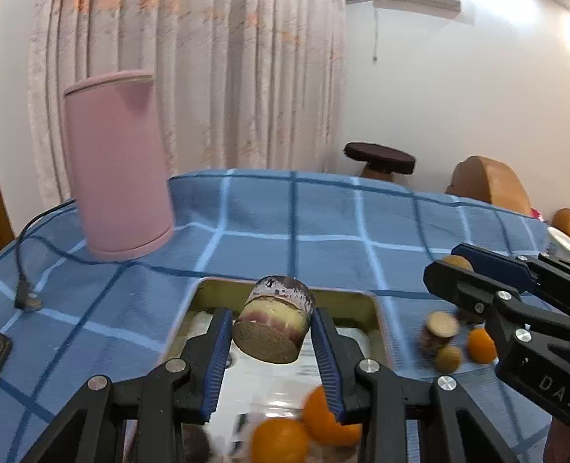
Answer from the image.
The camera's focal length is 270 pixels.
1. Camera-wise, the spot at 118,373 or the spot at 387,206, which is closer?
the spot at 118,373
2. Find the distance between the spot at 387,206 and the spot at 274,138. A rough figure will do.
138 cm
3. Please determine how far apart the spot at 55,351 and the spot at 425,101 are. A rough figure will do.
277 cm
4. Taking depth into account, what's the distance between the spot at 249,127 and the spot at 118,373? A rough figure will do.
135 cm
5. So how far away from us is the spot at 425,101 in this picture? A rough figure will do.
204 cm
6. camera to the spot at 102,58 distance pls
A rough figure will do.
60 cm
